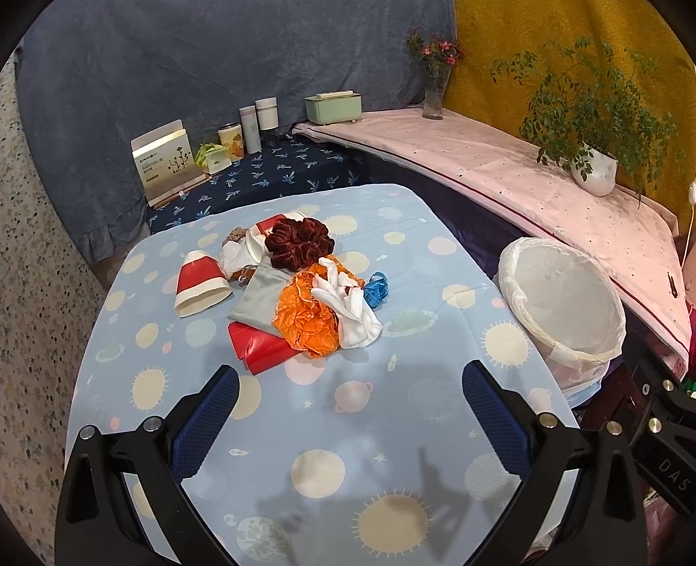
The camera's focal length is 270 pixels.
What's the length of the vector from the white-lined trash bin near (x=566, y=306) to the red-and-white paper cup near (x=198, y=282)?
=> 0.652 metres
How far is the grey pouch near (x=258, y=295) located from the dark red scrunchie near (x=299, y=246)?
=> 0.076 metres
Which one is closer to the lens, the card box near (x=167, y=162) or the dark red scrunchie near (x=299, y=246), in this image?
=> the dark red scrunchie
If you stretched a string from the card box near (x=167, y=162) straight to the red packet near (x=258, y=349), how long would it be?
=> 0.856 metres
